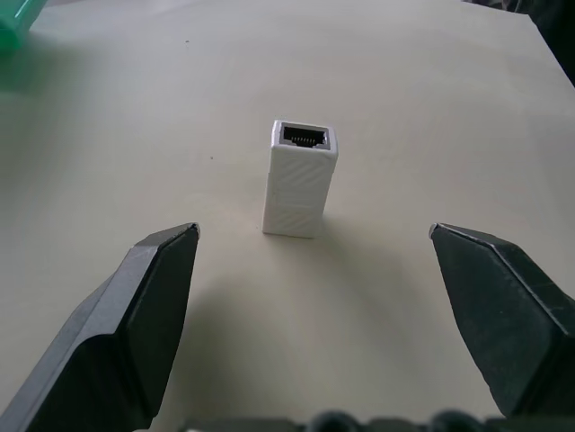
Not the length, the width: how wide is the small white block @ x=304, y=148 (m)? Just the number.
0.019

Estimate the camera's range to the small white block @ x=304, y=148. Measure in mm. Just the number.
103

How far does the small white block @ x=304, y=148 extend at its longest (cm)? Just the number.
3.9

